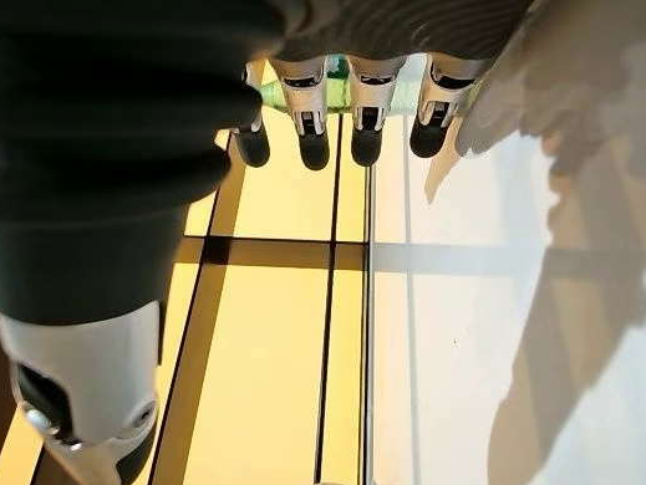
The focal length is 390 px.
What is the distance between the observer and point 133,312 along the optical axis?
0.199ft

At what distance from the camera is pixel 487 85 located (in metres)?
0.108

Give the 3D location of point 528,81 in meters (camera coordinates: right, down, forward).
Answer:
(0.041, -0.032, 0.082)

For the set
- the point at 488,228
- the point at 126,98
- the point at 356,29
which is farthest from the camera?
the point at 488,228

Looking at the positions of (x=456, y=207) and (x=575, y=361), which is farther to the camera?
(x=456, y=207)

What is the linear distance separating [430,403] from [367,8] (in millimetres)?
155

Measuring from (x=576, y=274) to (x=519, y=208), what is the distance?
0.025m

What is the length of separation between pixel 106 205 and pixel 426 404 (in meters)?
0.174

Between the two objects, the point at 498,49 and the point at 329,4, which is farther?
the point at 498,49

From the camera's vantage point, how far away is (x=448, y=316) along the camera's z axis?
0.469 ft

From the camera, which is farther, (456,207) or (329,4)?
(456,207)

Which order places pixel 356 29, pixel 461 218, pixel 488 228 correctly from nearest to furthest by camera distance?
pixel 356 29
pixel 488 228
pixel 461 218

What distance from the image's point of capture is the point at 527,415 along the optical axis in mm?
76

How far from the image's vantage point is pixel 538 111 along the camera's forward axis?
7.7 centimetres

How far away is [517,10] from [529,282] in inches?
1.97

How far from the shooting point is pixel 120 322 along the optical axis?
60mm

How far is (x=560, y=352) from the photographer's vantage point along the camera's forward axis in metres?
0.065

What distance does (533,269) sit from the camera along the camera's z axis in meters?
0.076

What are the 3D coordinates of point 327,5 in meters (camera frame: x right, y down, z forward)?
(0.001, -0.036, 0.063)

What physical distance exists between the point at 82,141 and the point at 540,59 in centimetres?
7.8

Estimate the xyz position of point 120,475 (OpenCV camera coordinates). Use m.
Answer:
(-0.041, 0.048, 0.076)

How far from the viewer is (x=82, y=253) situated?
5.2 cm

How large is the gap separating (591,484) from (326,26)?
0.280 feet
